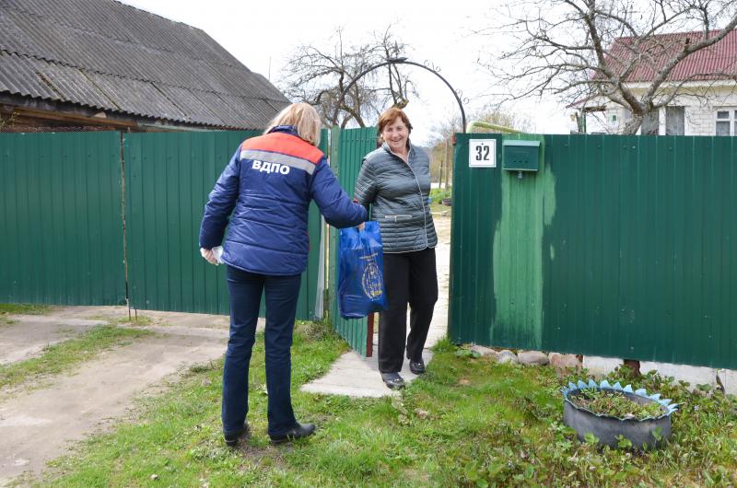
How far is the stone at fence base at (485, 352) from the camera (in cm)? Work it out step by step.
Edges: (470, 348), (497, 355)
Physical size ~ 22.5 cm
Size in the image = sqrt((497 - 470)**2 + (355 - 348)**2) = 28 px
Focal length ~ 640 px
Depth = focal length * physical size / size in the image = 640 * 22.5 / 28 = 514.3 cm
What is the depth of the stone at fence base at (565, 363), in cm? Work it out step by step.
Edges: (549, 361), (582, 364)
Physical size ~ 26.5 cm
Size in the image = sqrt((582 - 549)**2 + (364 - 361)**2) = 33 px
Depth = focal length * physical size / size in the image = 640 * 26.5 / 33 = 513.9 cm
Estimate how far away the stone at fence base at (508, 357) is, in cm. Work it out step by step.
Edges: (496, 357), (517, 357)
Physical size ~ 16.5 cm
Size in the image = 517 - 496 = 21 px
Depth = focal length * physical size / size in the image = 640 * 16.5 / 21 = 502.9 cm
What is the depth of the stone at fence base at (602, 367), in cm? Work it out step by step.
Edges: (582, 361), (622, 364)
Physical size ~ 31.5 cm
Size in the image = sqrt((622 - 582)**2 + (364 - 361)**2) = 40 px
Depth = focal length * physical size / size in the image = 640 * 31.5 / 40 = 504.0 cm
